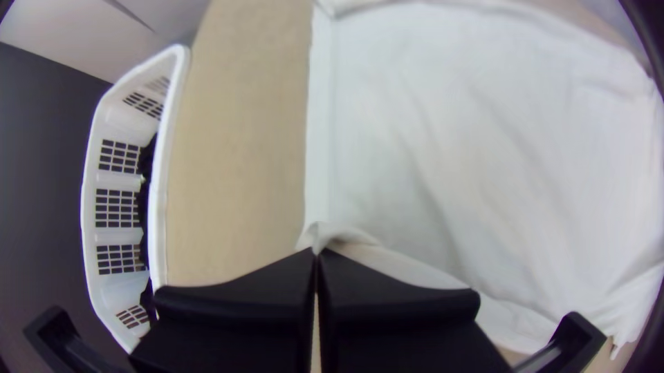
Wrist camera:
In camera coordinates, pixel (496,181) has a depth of 14.6 centimetres.
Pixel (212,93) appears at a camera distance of 23.9 centimetres.
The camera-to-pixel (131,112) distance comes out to 43.4 centimetres.
